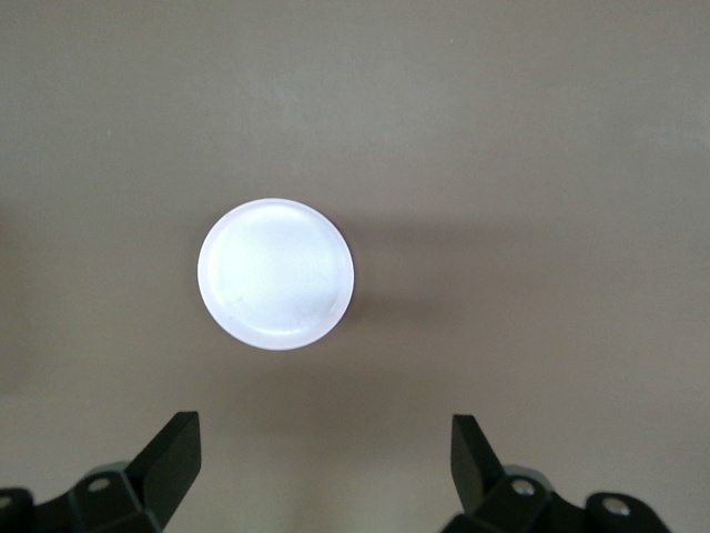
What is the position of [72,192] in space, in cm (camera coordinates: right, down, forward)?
(-33.4, -8.9, 49.9)

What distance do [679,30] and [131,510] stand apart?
63.6 centimetres

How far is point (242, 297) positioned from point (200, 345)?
0.288 feet

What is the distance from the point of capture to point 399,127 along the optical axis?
1.603ft

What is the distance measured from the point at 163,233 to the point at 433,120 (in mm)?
343

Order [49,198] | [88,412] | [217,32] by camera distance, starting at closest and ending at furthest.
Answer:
[217,32]
[49,198]
[88,412]

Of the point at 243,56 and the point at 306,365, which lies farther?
the point at 306,365

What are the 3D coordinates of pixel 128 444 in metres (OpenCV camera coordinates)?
(-0.310, 0.238, 0.575)

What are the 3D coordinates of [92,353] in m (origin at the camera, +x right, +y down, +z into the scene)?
(-0.339, 0.109, 0.545)

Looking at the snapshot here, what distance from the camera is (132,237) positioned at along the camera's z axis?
512mm

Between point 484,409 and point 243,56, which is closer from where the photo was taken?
point 243,56

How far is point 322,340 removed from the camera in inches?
21.49

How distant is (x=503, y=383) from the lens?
0.562m

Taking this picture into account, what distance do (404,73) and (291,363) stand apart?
37.3cm

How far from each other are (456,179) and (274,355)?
1.028ft

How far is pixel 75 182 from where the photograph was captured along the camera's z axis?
0.496 metres

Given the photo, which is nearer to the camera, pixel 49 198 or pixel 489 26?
pixel 489 26

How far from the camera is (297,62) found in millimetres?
471

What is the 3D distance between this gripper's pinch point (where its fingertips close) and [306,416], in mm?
432

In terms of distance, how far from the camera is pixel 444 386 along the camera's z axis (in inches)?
22.15

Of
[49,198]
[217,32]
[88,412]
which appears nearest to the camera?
[217,32]

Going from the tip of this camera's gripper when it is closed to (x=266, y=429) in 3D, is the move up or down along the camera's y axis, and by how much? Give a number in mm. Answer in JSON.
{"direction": "down", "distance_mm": 156}

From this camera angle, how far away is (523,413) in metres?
0.572

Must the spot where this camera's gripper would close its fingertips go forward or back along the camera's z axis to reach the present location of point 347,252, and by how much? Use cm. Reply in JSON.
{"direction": "forward", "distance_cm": 33.9}

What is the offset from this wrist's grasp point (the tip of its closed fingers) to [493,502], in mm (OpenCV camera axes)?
(43, -4, -62)

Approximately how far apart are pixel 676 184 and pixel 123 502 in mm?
617

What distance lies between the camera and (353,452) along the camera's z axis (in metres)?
0.582
